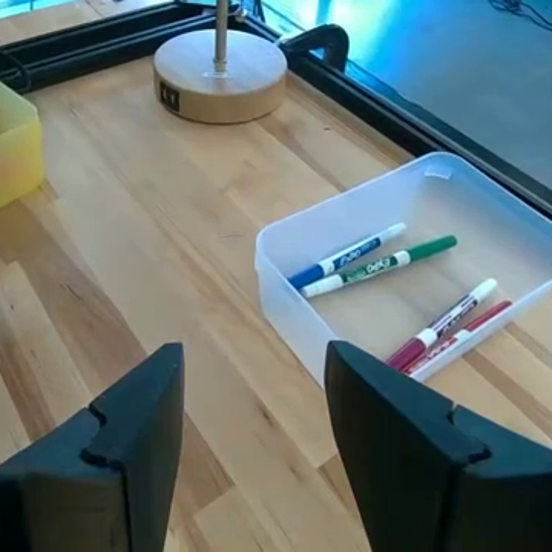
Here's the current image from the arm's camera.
Hit the green marker at 410,255 sideways toward the farthest side edge of the frame. Which way is that, right or left?
Left

Which image half, left or right, should the arm drop a lid in so it is on the other side from the blue marker at 368,244?
Left

Turning the photo upside down by flipping it top to bottom, on which side would the green marker at 410,255 appear, right or left?
Right

Should the camera swing right or left to bring the blue marker at 368,244 toward the centre of the view?
Right

